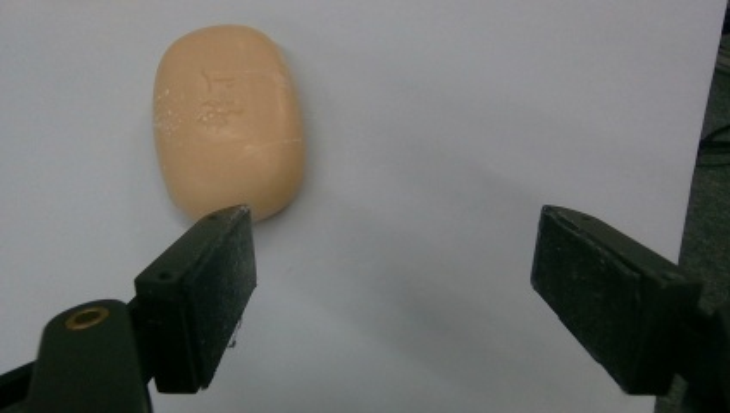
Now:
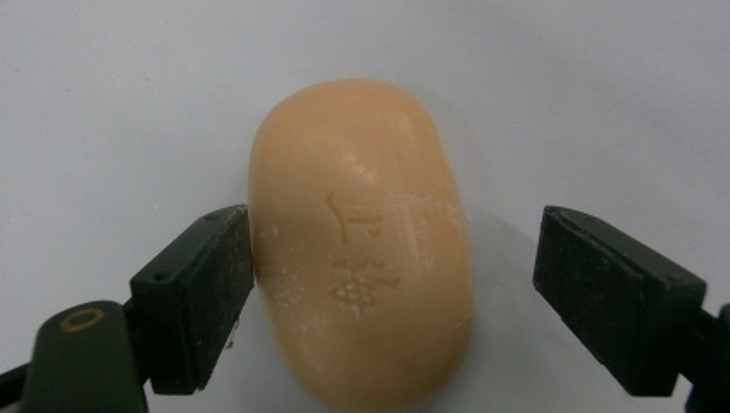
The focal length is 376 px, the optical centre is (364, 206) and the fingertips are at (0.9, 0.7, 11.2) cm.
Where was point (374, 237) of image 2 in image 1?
[229, 88]
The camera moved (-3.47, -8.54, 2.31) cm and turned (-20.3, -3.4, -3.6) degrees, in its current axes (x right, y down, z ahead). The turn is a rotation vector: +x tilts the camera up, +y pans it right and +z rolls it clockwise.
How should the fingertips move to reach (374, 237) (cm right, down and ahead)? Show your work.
Match in image 1: (229, 88)
Lens distortion: small
Without the rotation = (229, 88) rotated by (20.3, 3.4, 3.6) degrees = (242, -90)
Disparity in y = -90 - 237 = -327 px
Pixels from centre = -90 - 206 = -296 px
Depth = (focal length * move down - pixels from centre * move ahead) / disparity = (376 * (-8.54) - (-296) * 2.31) / (-327) = (-3211.04 - (-683.76)) / (-327) = -2527.28 / (-327) = 7.7 cm
Right of the camera = (x - centre x) * depth / focal length = (374 - 364) * 7.7 / 376 = 0.2 cm
Down from the camera = (y - centre y) * depth / focal length = (237 - 206) * 7.7 / 376 = 0.6 cm
Offset = (right, down, depth) - fingertips = (0.2, 0.6, 7.7) - (0.9, 0.7, 11.2) = (-0.7, -0.1, -3.5) cm
Would the fingertips close on that exact spot? maybe
